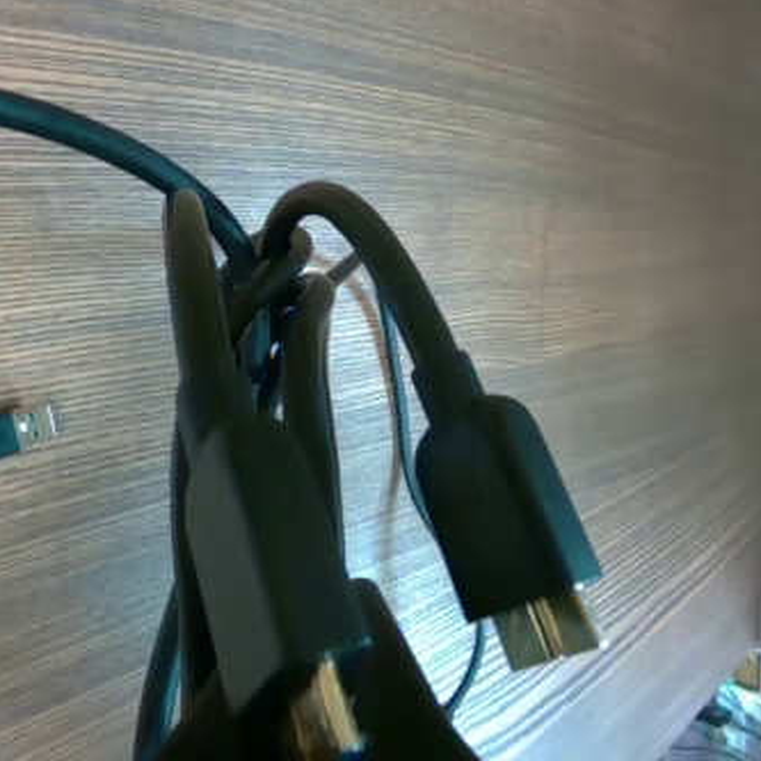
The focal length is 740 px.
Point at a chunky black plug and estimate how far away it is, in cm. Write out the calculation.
Position in the image: (503, 519)
Edges: (466, 404), (555, 656)
Apparent size = √((555 - 466)² + (656 - 404)²) = 267 px
Real size ≈ 2.9 cm
Distance from the camera = focal length · real size / apparent size = 740 · 2.9 / 267 = 8.0 cm
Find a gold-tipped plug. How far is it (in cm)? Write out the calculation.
Position in the image: (549, 627)
Edges: (503, 646), (592, 616)
Apparent size = √((592 - 503)² + (646 - 616)²) = 94 px
Real size ≈ 1.0 cm
Distance from the camera = focal length · real size / apparent size = 740 · 1.0 / 94 = 7.9 cm
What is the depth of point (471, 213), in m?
0.402
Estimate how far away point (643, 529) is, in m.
0.592
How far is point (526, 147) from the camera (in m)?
0.430
